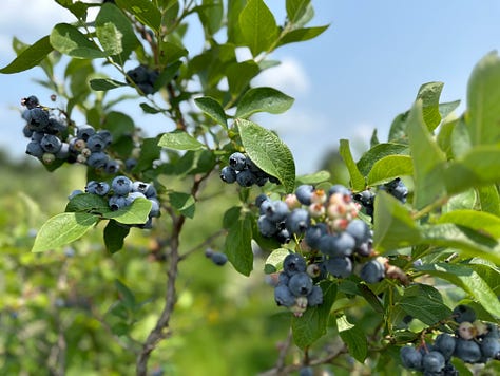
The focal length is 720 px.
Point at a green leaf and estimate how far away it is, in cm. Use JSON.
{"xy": [424, 160], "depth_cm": 30.1}
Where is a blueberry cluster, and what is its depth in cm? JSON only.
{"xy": [324, 229], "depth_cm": 32.4}
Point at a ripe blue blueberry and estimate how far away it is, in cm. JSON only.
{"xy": [337, 244], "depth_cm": 31.3}
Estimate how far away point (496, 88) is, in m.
0.287
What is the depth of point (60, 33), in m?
0.417
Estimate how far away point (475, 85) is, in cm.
29.0
